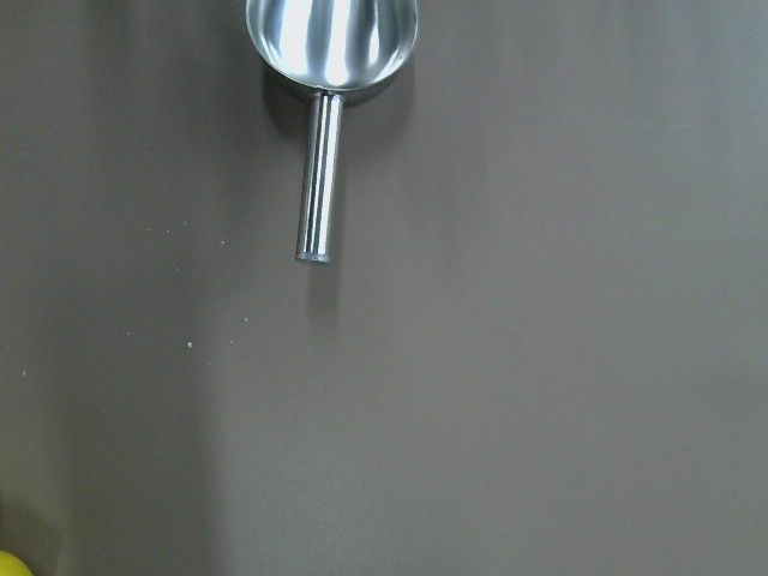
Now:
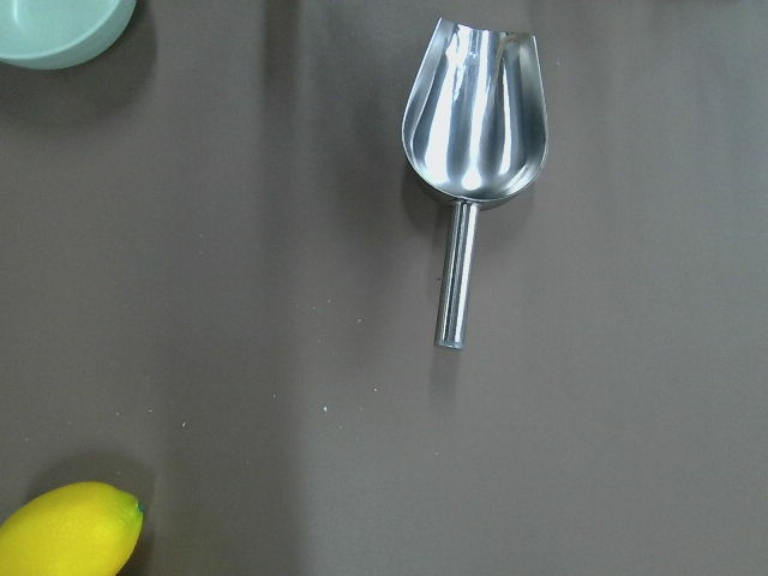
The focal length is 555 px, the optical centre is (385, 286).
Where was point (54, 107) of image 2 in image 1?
out of view
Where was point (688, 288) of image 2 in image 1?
[586, 188]
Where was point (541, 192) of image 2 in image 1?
[423, 88]
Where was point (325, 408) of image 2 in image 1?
[190, 344]
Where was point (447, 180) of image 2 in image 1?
[306, 70]
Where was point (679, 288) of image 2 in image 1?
[577, 189]
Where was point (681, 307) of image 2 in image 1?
[579, 209]
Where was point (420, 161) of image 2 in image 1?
[273, 47]
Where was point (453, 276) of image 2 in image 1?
[313, 180]
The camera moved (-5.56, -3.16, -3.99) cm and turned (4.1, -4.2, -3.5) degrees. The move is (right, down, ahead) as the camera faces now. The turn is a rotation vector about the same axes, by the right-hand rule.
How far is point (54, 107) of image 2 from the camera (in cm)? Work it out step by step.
Match in image 1: out of view, so can't triangulate
Depth by eye ≈ 39.5 cm
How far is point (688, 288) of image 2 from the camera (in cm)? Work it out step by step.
Match in image 1: (586, 188)
Lens distortion: small
Without the rotation = (586, 188) rotated by (-4.1, 4.2, 3.5) degrees = (636, 240)
Parallax in x = 636 - 688 = -52 px
Pixels from centre = 636 - 385 = 251 px
Depth = (focal length · move right - pixels from centre · move ahead) / parallax = (555 · (-5.56) - 251 · (-3.99)) / (-52) = (-3085.8 - (-1001.49)) / (-52) = -2084.31 / (-52) = 40.1 cm
